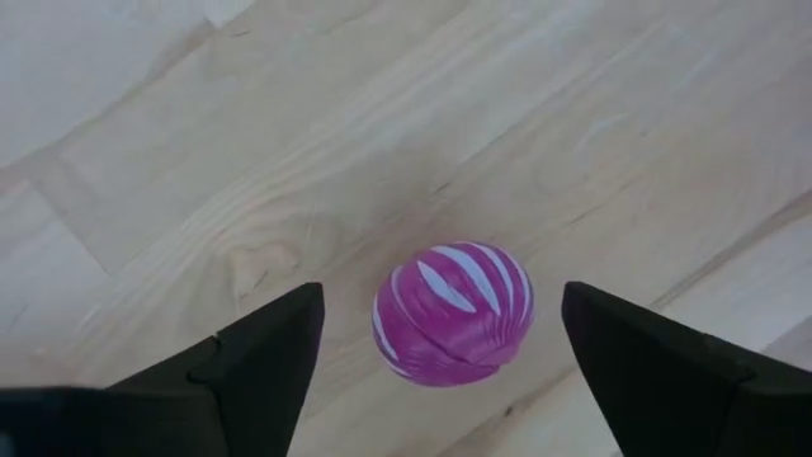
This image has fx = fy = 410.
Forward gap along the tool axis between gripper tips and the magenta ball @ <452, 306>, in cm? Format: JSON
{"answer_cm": 0.8}
